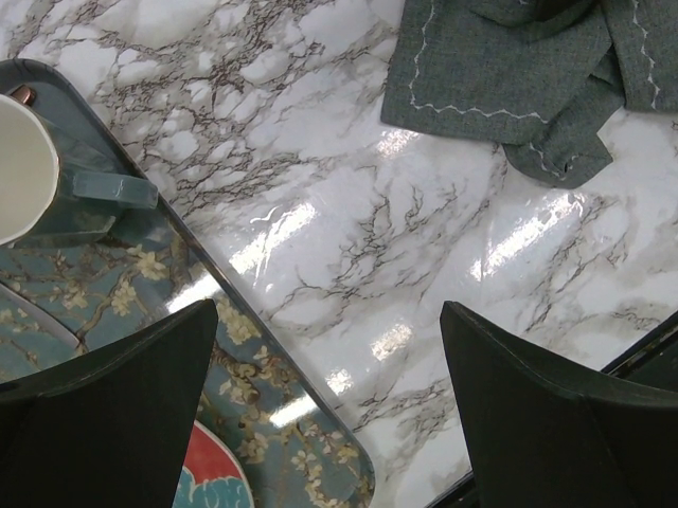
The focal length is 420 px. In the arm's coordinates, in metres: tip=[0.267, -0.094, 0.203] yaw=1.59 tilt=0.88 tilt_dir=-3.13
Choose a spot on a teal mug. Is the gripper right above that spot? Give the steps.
Teal mug: at (65, 195)
Going straight down, the gripper lands at: (332, 282)
Error right in the picture ≈ -0.143 m
Error up in the picture ≈ 0.054 m
Picture right, in the arm's axes = (cos(yaw), sin(yaw)) = (cos(1.59), sin(1.59)) = (-0.019, 1.000)
Picture up, in the arm's axes = (-sin(yaw), cos(yaw)) = (-1.000, -0.019)
Move = error right × picture right + error up × picture up = -0.143 × (-0.019, 1.000) + 0.054 × (-1.000, -0.019) = (-0.051, -0.144) m
New position = tip + move = (0.267, -0.094) + (-0.051, -0.144) = (0.216, -0.238) m
Distance to move = √((-0.051)² + (-0.144)²) = 0.153 m
Lined up (within 0.02 m)? 0.153 ≥ 0.02, so no
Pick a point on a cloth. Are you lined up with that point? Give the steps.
Cloth: at (525, 74)
Going straight down, the gripper lands at: (332, 282)
Error right in the picture ≈ 0.146 m
Error up in the picture ≈ 0.159 m
Picture right, in the arm's axes = (cos(yaw), sin(yaw)) = (cos(1.59), sin(1.59)) = (-0.019, 1.000)
Picture up, in the arm's axes = (-sin(yaw), cos(yaw)) = (-1.000, -0.019)
Move = error right × picture right + error up × picture up = 0.146 × (-0.019, 1.000) + 0.159 × (-1.000, -0.019) = (-0.162, 0.143) m
New position = tip + move = (0.267, -0.094) + (-0.162, 0.143) = (0.105, 0.049) m
Distance to move = √((-0.162)² + 0.143²) = 0.216 m
Lined up (within 0.02 m)? 0.216 ≥ 0.02, so no
